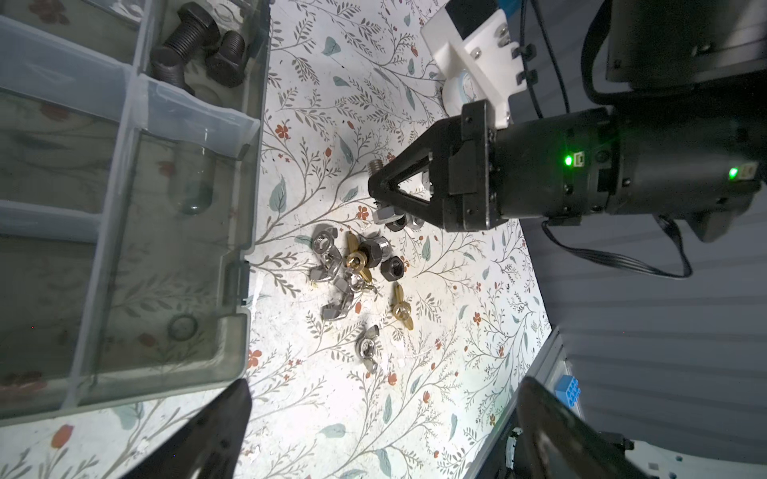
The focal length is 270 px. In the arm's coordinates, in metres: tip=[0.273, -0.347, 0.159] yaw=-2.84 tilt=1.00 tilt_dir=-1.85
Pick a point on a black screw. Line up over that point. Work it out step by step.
Black screw: pixel (225, 64)
Going straight down, the gripper lands at: (253, 363)
Error right in the image ≈ -0.057 m
Error up in the image ≈ 0.199 m
Image right, in the arm's axes = (cos(yaw), sin(yaw)) = (cos(-2.84), sin(-2.84)) = (-0.955, -0.297)
Image up, in the arm's axes = (-sin(yaw), cos(yaw)) = (0.297, -0.955)
Move = error right · image right + error up · image up = -0.057 · (-0.955, -0.297) + 0.199 · (0.297, -0.955) = (0.114, -0.173) m
New position = tip + move = (0.273, -0.347) + (0.114, -0.173) = (0.387, -0.520) m
Distance to move = √(0.114² + (-0.173)²) = 0.207 m
Lined up before the move (within 0.02 m)? 0.207 ≥ 0.02, so no
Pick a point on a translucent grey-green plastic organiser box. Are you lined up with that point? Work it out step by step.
Translucent grey-green plastic organiser box: pixel (142, 215)
Going straight down, the gripper lands at: (253, 363)
Error right in the image ≈ -0.081 m
Error up in the image ≈ 0.087 m
Image right, in the arm's axes = (cos(yaw), sin(yaw)) = (cos(-2.84), sin(-2.84)) = (-0.955, -0.297)
Image up, in the arm's axes = (-sin(yaw), cos(yaw)) = (0.297, -0.955)
Move = error right · image right + error up · image up = -0.081 · (-0.955, -0.297) + 0.087 · (0.297, -0.955) = (0.103, -0.059) m
New position = tip + move = (0.273, -0.347) + (0.103, -0.059) = (0.376, -0.406) m
Distance to move = √(0.103² + (-0.059)²) = 0.119 m
Lined up (within 0.02 m)? 0.119 ≥ 0.02, so no
